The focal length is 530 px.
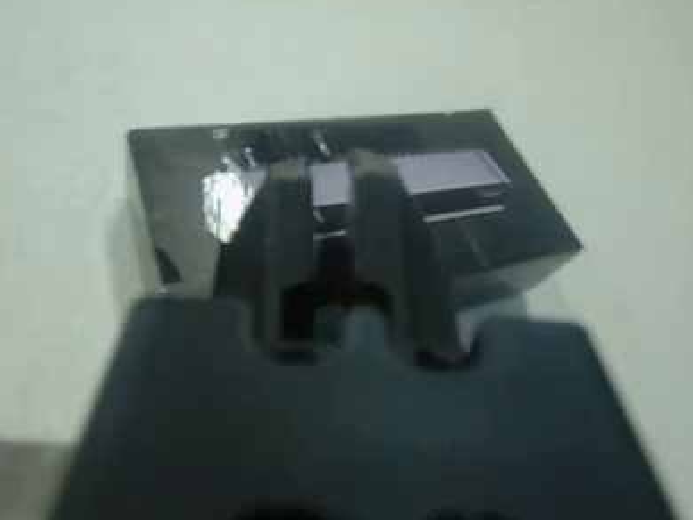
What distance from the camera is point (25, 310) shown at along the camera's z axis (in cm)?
12.1

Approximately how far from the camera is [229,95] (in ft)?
0.594

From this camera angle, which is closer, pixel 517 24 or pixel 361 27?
pixel 361 27

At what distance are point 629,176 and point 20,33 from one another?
24.8 centimetres

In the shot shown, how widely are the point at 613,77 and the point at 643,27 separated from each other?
9.3 cm

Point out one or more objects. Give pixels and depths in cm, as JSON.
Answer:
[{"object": "lid", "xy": [449, 177], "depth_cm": 14.7}]

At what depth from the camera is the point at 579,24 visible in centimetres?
31.3

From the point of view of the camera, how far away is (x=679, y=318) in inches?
7.73

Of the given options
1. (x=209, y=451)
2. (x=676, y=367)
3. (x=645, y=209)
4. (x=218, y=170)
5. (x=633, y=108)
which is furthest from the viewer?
(x=633, y=108)

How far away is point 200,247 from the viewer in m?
0.118

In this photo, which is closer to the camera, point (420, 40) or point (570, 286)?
point (570, 286)

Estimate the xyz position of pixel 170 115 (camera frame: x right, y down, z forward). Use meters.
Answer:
(-0.058, -0.048, 0.168)

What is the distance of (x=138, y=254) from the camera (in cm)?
13.4

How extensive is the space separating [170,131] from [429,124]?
75 millimetres

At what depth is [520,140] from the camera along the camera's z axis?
0.738 feet

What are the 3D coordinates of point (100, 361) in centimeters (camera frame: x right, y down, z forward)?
(-5.6, 2.3, 12.1)

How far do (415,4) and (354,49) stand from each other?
0.065 meters

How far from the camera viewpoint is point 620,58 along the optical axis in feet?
1.001
